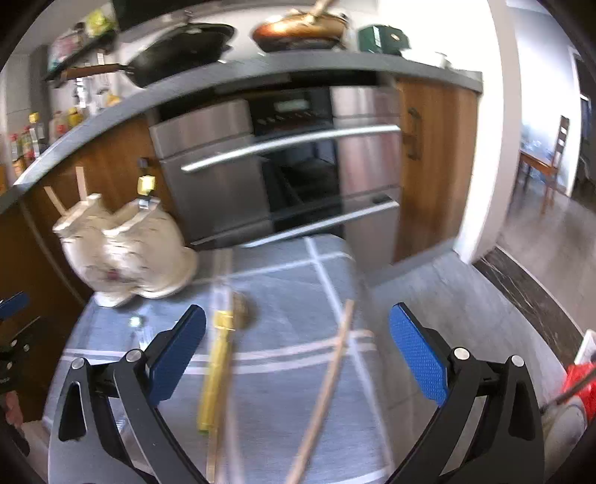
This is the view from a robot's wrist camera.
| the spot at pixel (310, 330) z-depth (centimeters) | 20.8 |
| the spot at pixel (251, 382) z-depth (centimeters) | 17.2 |
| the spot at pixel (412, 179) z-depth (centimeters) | 61.4 |
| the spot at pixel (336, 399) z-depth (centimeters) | 15.0 |
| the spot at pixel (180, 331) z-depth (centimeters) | 8.4 |
